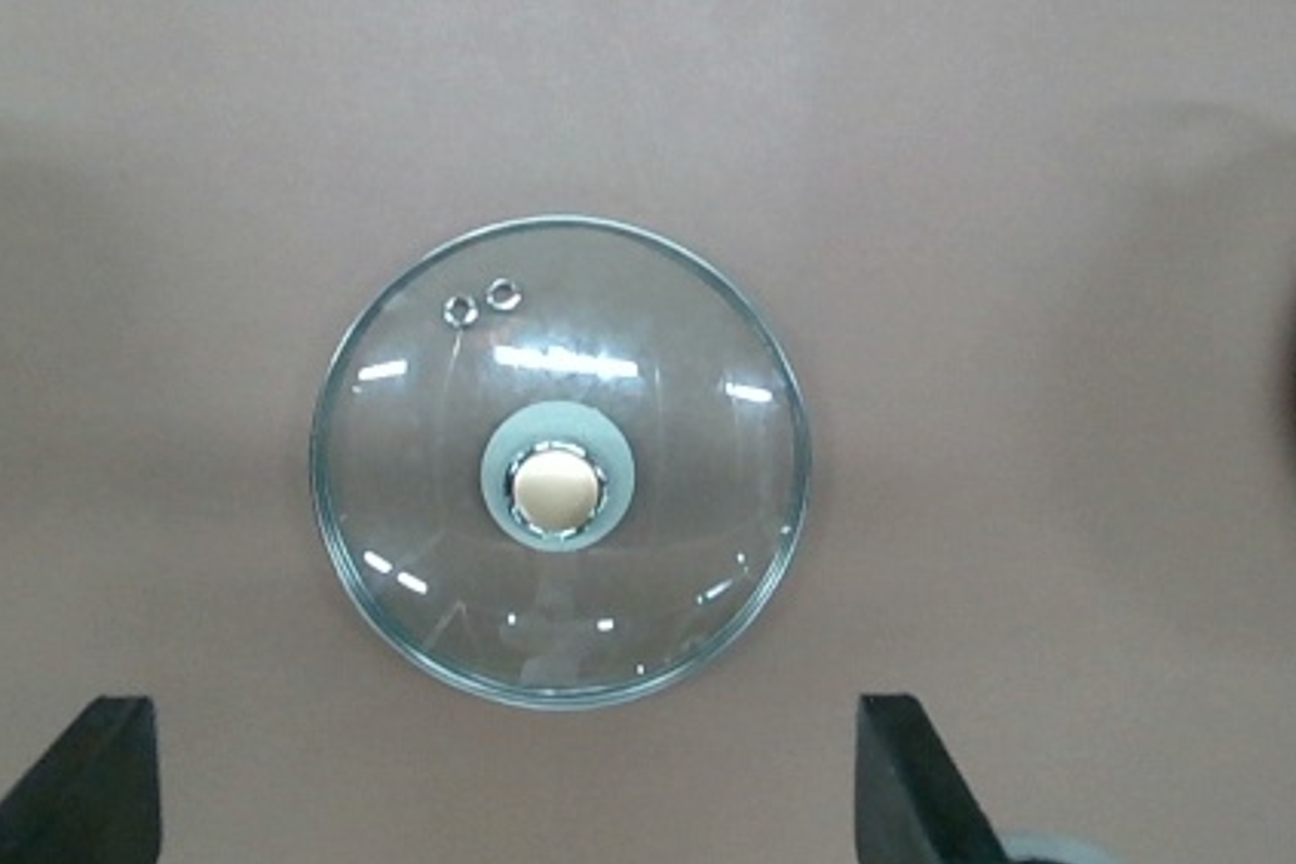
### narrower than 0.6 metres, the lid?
Yes

